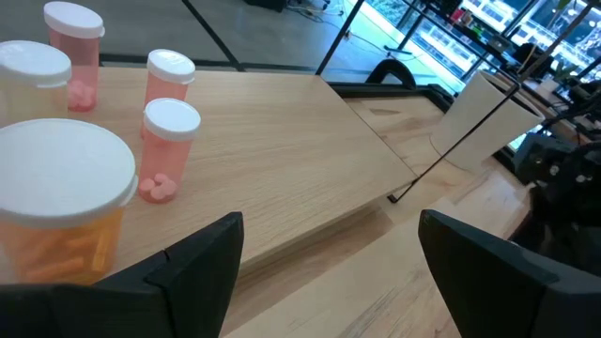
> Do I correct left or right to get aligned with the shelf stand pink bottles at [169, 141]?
left
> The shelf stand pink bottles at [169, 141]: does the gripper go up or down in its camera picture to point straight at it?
up
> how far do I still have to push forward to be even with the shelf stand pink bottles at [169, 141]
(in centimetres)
4.6
